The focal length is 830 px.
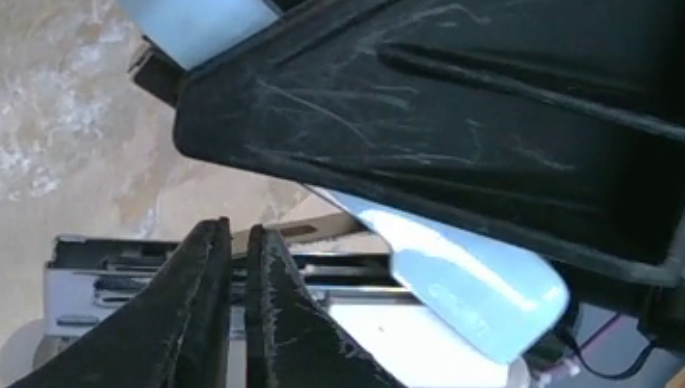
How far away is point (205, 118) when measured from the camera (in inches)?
5.08

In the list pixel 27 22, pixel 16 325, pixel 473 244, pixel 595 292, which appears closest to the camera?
pixel 473 244

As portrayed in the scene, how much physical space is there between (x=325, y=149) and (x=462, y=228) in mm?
31

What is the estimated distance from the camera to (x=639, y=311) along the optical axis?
50.7cm

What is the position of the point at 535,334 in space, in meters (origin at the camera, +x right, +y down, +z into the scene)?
(0.036, 0.026, 0.161)

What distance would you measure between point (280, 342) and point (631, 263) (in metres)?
0.063

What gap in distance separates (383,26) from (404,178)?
25 millimetres

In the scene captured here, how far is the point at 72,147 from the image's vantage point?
0.256 meters

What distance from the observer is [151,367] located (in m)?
0.085

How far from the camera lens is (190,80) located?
12.7 centimetres

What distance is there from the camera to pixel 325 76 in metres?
0.128

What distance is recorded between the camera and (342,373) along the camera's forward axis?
0.278ft

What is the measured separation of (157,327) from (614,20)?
0.081m

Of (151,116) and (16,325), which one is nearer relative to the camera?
(16,325)

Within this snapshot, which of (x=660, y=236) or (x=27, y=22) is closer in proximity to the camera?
(x=660, y=236)

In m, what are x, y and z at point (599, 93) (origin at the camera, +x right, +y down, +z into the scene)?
(0.039, -0.016, 0.129)

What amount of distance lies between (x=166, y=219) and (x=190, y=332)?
204 mm

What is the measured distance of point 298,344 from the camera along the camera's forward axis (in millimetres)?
92

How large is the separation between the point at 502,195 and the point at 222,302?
48 millimetres

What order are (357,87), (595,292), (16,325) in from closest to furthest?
(357,87) < (16,325) < (595,292)

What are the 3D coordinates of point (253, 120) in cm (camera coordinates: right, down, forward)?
(-1.4, -1.2, 13.0)

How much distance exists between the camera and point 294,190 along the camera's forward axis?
348mm

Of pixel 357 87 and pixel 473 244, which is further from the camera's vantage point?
pixel 473 244
